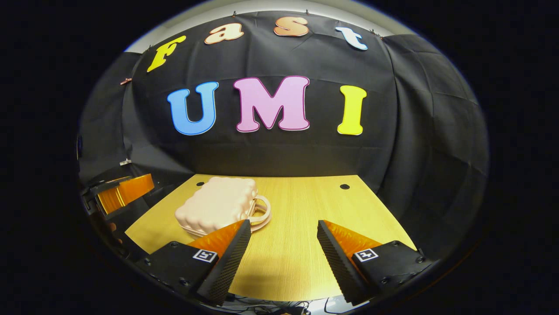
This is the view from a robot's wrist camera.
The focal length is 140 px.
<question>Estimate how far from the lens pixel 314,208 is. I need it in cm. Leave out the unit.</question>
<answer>56.6</answer>
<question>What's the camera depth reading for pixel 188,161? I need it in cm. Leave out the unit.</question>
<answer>77.9</answer>
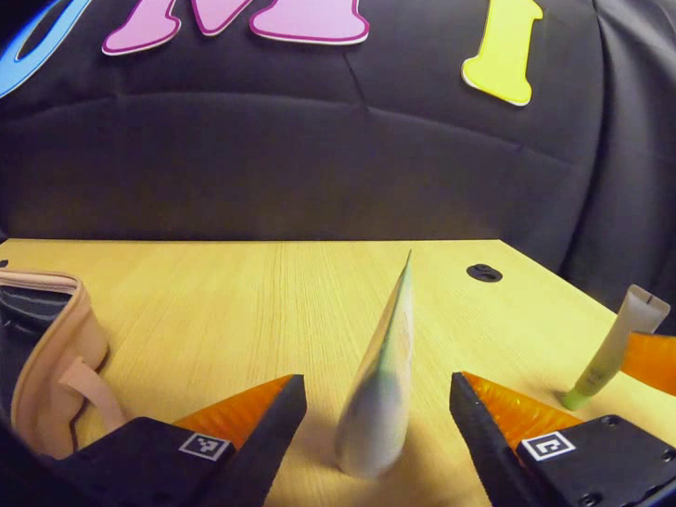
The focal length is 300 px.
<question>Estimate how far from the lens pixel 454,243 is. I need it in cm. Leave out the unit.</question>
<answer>48.0</answer>
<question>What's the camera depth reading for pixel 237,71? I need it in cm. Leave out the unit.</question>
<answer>28.4</answer>
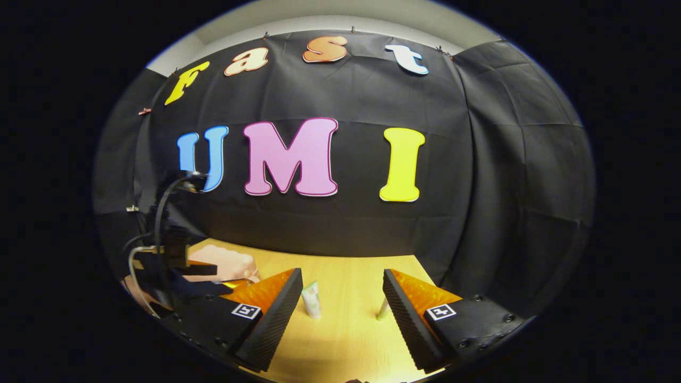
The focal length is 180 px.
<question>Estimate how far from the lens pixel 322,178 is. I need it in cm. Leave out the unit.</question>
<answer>59.5</answer>
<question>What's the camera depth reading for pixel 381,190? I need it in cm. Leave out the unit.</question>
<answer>61.3</answer>
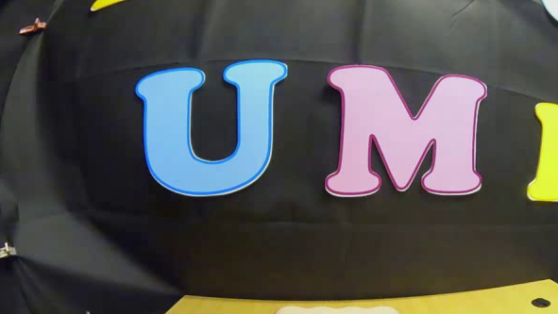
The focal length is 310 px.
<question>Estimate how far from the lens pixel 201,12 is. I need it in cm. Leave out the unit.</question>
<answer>62.8</answer>
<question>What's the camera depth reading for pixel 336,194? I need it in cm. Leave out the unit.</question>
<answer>61.5</answer>
